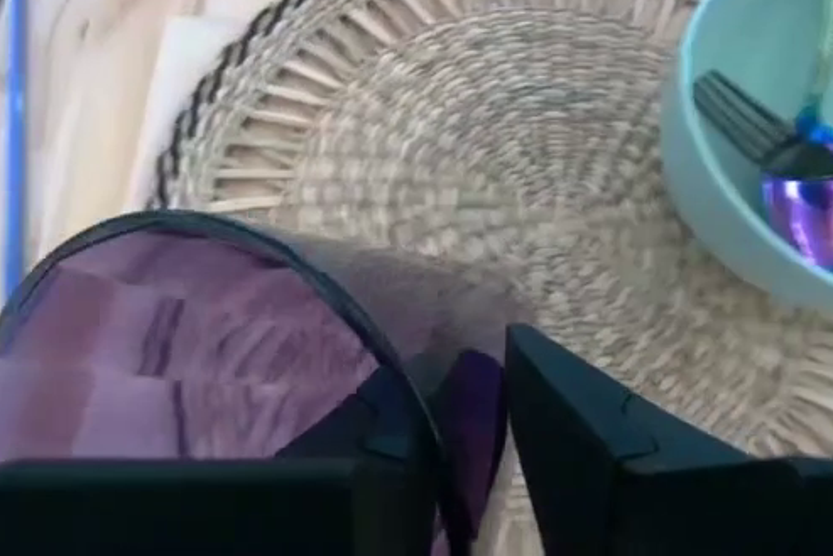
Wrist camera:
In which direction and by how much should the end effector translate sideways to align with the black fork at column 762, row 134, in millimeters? 133 millimeters right
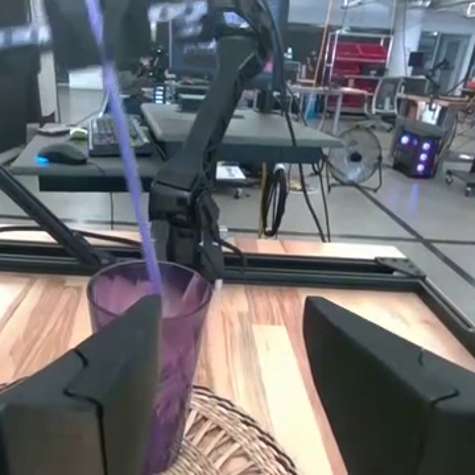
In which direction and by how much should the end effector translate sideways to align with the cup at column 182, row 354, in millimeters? 19 millimeters left
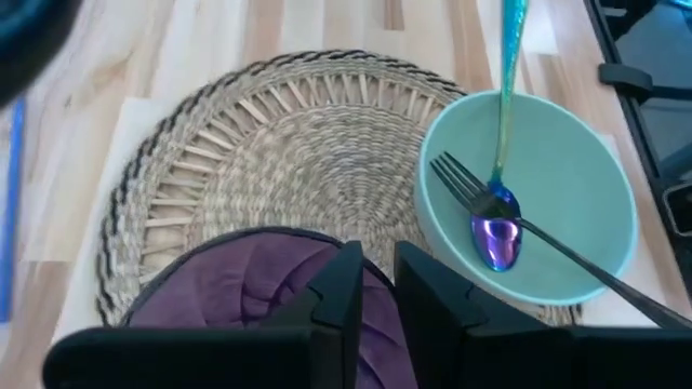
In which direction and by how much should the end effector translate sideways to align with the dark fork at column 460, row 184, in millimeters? 76 millimeters right
